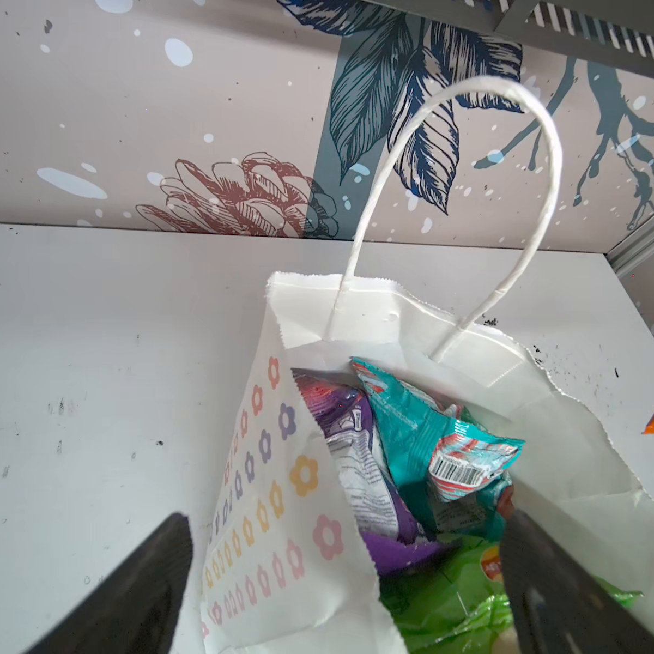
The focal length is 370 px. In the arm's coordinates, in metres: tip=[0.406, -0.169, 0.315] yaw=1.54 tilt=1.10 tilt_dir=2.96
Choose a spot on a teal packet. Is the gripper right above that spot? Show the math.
Teal packet: at (423, 442)
Spot straight below the gripper: (296, 554)
Offset right in the picture ≈ 0.081 m
Offset up in the picture ≈ 0.059 m
Picture right, in the arm's axes = (cos(yaw), sin(yaw)) = (cos(1.54), sin(1.54)) = (0.031, 1.000)
Picture up, in the arm's axes = (-sin(yaw), cos(yaw)) = (-1.000, 0.031)
Move = offset right × picture right + offset up × picture up = 0.081 × (0.031, 1.000) + 0.059 × (-1.000, 0.031) = (-0.056, 0.083) m
Target = tip + move = (0.406, -0.169) + (-0.056, 0.083) = (0.350, -0.086) m
Length of the move = √((-0.056)² + 0.083²) = 0.100 m
Lined up (within 0.02 m)? 0.100 ≥ 0.02, so no
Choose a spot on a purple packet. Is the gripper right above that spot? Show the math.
Purple packet: at (350, 447)
Spot straight below the gripper: (296, 554)
Offset right in the picture ≈ 0.034 m
Offset up in the picture ≈ 0.052 m
Picture right, in the arm's axes = (cos(yaw), sin(yaw)) = (cos(1.54), sin(1.54)) = (0.031, 1.000)
Picture up, in the arm's axes = (-sin(yaw), cos(yaw)) = (-1.000, 0.031)
Move = offset right × picture right + offset up × picture up = 0.034 × (0.031, 1.000) + 0.052 × (-1.000, 0.031) = (-0.051, 0.036) m
Target = tip + move = (0.406, -0.169) + (-0.051, 0.036) = (0.355, -0.133) m
Length of the move = √((-0.051)² + 0.036²) = 0.062 m
Lined up (within 0.02 m)? 0.062 ≥ 0.02, so no
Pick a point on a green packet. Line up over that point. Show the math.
Green packet: at (446, 605)
Spot straight below the gripper: (296, 554)
Offset right in the picture ≈ 0.083 m
Offset up in the picture ≈ -0.017 m
Picture right, in the arm's axes = (cos(yaw), sin(yaw)) = (cos(1.54), sin(1.54)) = (0.031, 1.000)
Picture up, in the arm's axes = (-sin(yaw), cos(yaw)) = (-1.000, 0.031)
Move = offset right × picture right + offset up × picture up = 0.083 × (0.031, 1.000) + (-0.017) × (-1.000, 0.031) = (0.020, 0.082) m
Target = tip + move = (0.406, -0.169) + (0.020, 0.082) = (0.426, -0.087) m
Length of the move = √(0.020² + 0.082²) = 0.084 m
Lined up before moving (within 0.02 m)? 0.084 ≥ 0.02, so no
